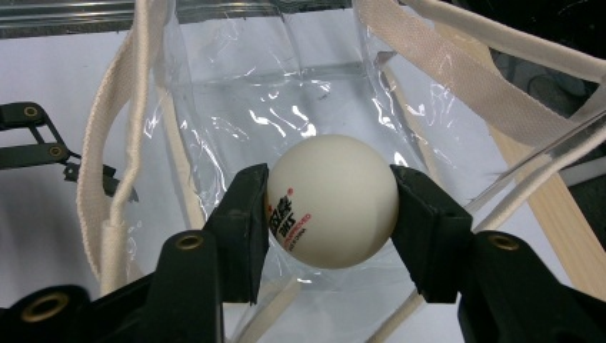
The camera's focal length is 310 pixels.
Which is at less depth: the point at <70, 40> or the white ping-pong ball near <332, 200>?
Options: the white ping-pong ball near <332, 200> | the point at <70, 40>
the white ping-pong ball near <332, 200>
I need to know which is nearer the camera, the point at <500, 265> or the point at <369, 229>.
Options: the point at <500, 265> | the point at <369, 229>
the point at <500, 265>
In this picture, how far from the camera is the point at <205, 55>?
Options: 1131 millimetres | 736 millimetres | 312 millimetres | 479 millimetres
312 millimetres
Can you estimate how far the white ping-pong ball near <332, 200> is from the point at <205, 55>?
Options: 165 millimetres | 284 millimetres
284 millimetres
